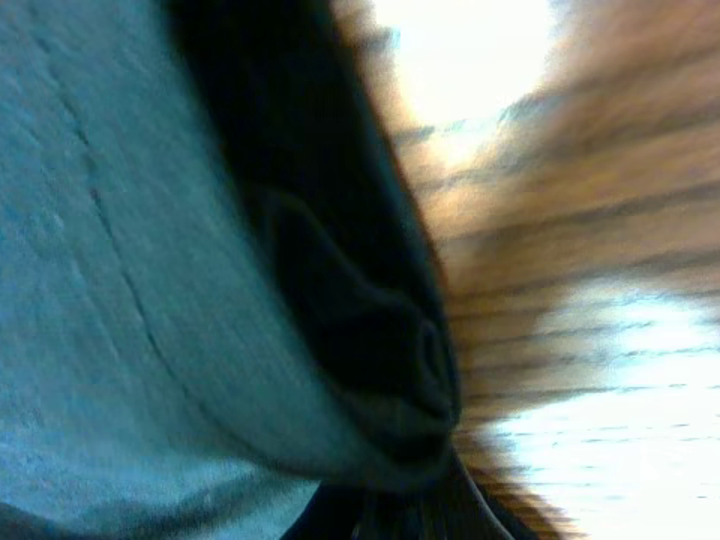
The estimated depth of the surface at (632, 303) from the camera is 64 mm.
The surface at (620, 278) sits 63 mm from the camera.
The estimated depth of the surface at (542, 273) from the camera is 67 mm.
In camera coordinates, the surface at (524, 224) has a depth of 63 mm.
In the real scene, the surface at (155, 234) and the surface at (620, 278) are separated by 64 mm, point to point.
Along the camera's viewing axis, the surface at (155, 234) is 71 mm out.
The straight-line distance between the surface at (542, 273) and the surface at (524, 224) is 8 mm.
